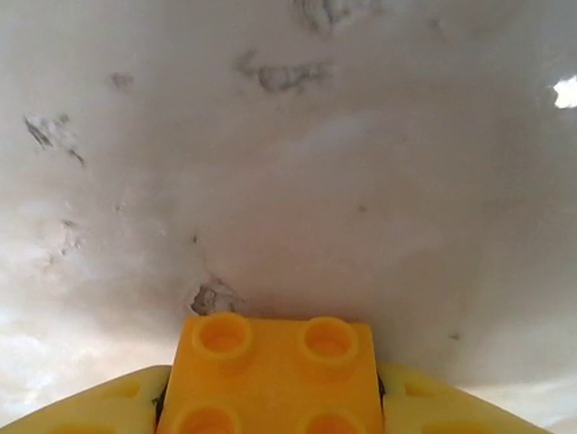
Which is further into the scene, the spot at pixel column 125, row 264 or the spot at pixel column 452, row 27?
The spot at pixel column 125, row 264
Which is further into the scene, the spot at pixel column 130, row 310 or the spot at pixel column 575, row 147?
The spot at pixel column 130, row 310
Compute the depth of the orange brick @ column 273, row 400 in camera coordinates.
3.0 inches
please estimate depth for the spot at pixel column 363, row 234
3.2 inches
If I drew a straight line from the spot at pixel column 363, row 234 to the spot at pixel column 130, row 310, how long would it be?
1.9 inches
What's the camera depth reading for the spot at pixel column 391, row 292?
3.4 inches
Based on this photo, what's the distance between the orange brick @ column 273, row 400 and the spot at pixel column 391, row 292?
1.0 inches
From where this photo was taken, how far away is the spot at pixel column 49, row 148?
3.2 inches
